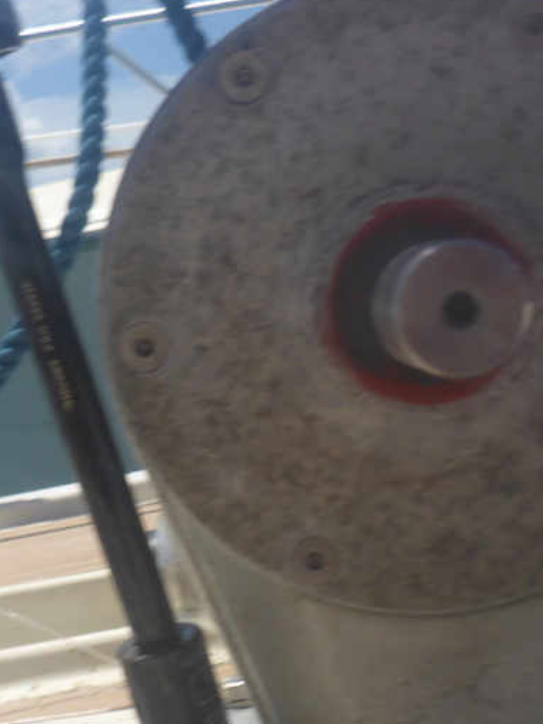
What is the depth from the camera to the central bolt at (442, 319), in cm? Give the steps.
Edge pixels: (370, 310), (533, 310)
True size across the line of sight: about 3.5 cm
Size in the image = 533 - 370 = 163 px
Focal length: about 1230 px
Distance = focal length * true size / size in the image = 1230 * 3.5 / 163 = 26.4 cm
